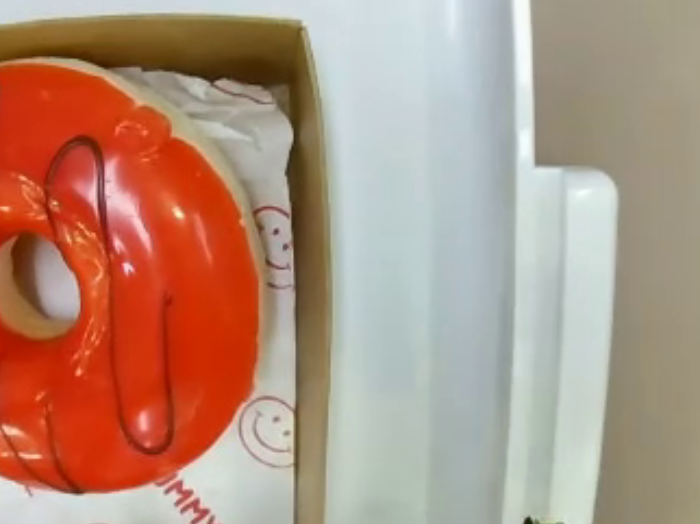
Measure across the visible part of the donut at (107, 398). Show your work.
Actual size ≈ 8.8 cm
Edge pixels: (60, 59), (60, 490)
Size in pixels = 490 - 59 = 431 px
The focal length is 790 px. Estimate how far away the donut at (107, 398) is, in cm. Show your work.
Distance from the camera = focal length × actual size / size in pixels = 790 × 8.8 / 431 = 16.1 cm
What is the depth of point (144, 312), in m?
0.144
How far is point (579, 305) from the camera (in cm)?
13.9
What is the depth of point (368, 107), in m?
0.158
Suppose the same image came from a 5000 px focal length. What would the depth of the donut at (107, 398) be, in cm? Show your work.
Distance from the camera = focal length × actual size / size in pixels = 5000 × 8.8 / 431 = 102.1 cm
